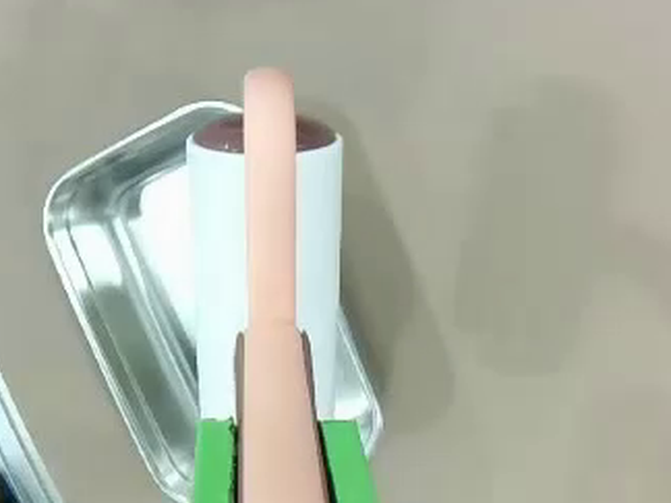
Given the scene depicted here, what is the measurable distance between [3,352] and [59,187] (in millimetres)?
153

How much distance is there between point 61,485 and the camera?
44.8cm

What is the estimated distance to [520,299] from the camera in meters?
0.363

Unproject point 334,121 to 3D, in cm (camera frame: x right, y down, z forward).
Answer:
(0.0, -6.5, 37.3)

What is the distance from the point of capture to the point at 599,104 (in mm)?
340

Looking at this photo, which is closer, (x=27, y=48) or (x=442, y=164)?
(x=442, y=164)

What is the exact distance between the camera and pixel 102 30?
0.395 meters

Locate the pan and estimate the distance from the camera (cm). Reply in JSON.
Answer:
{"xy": [119, 284], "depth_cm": 39.6}

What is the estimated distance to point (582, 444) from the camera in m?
0.366

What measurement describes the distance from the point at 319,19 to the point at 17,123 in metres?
0.192

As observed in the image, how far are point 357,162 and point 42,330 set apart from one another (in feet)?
0.719

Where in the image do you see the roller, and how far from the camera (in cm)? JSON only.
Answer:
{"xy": [264, 224], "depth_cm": 16.7}

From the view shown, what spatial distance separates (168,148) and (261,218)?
220mm

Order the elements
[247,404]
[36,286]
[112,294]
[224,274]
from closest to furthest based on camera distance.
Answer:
[247,404] → [224,274] → [112,294] → [36,286]

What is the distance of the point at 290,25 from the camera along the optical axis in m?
0.370

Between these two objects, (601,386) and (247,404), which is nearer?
(247,404)

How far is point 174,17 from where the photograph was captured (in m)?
0.384

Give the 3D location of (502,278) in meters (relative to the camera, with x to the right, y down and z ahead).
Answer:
(0.082, 0.013, 0.364)

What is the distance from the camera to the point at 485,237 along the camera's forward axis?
1.192ft
